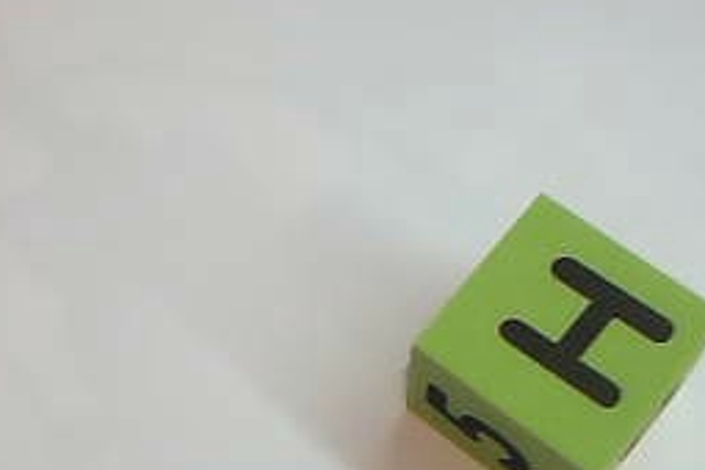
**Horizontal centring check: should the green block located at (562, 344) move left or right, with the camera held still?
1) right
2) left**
2) left

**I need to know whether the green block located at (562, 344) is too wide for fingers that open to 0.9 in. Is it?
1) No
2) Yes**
2) Yes

